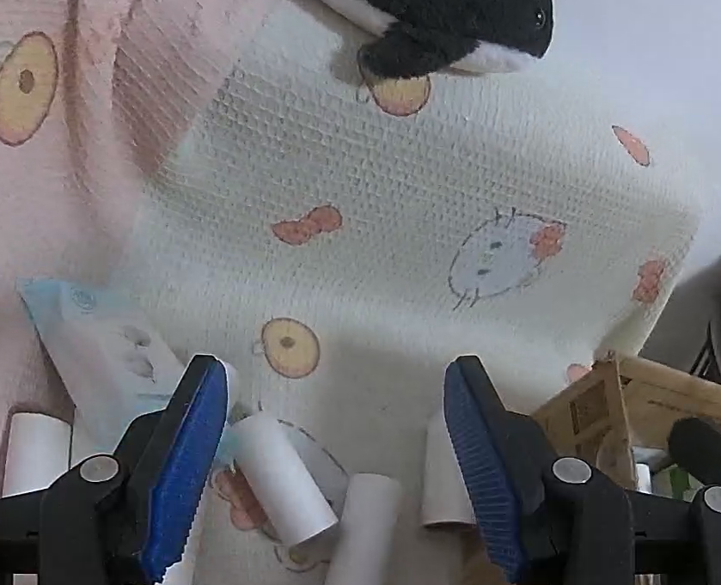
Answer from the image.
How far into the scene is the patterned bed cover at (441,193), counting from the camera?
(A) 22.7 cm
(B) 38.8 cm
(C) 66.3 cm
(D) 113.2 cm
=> (B)
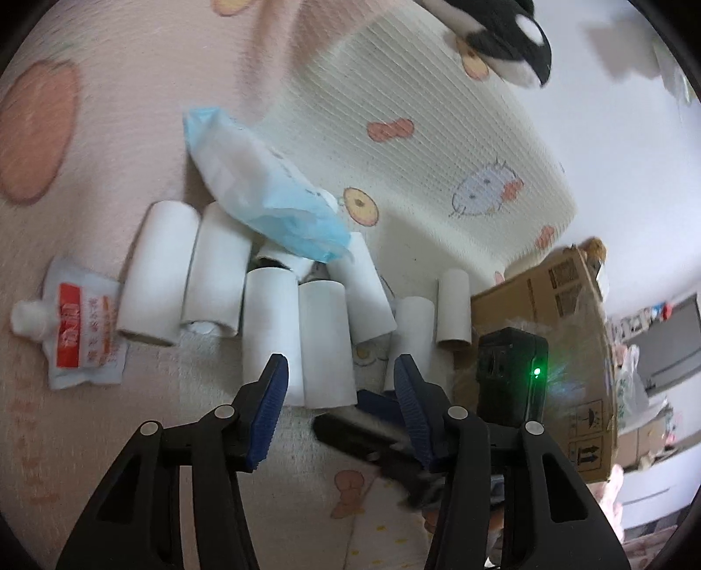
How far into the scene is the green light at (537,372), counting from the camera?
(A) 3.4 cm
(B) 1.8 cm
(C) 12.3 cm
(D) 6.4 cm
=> (C)
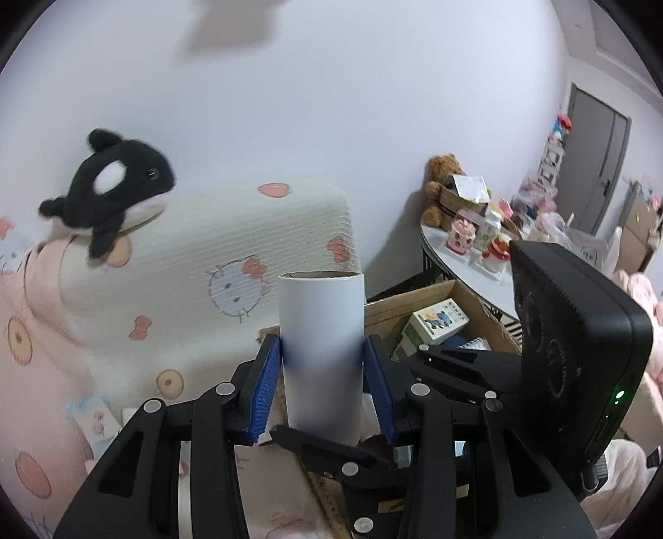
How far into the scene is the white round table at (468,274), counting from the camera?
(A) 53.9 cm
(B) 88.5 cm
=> (A)
